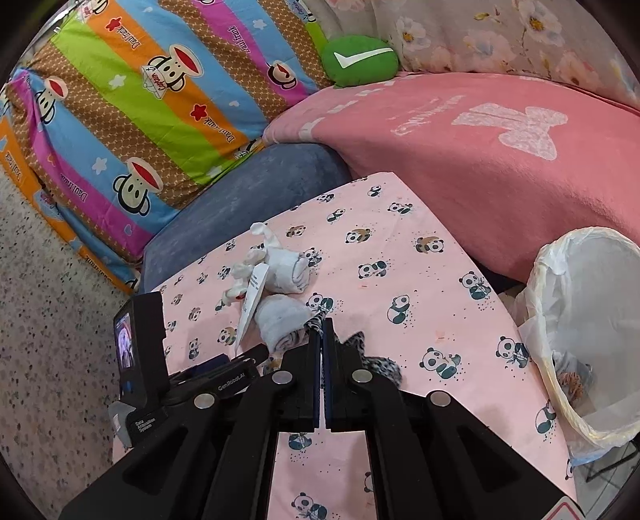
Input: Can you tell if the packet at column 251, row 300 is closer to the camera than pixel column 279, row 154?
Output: yes
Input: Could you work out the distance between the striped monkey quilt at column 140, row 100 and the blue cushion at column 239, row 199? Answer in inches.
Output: 22.0 in or so.
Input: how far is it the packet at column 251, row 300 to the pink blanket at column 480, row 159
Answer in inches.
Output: I get 14.6 in.
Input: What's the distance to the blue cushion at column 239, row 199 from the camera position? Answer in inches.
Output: The blue cushion at column 239, row 199 sits about 25.6 in away.
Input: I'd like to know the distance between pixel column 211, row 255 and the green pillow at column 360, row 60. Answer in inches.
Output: About 40.1 in, straight-line.
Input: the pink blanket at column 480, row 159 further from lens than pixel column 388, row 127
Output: no
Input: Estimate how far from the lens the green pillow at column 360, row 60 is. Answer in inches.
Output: The green pillow at column 360, row 60 sits about 31.1 in away.
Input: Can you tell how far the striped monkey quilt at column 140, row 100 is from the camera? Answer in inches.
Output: About 20.5 in from the camera.
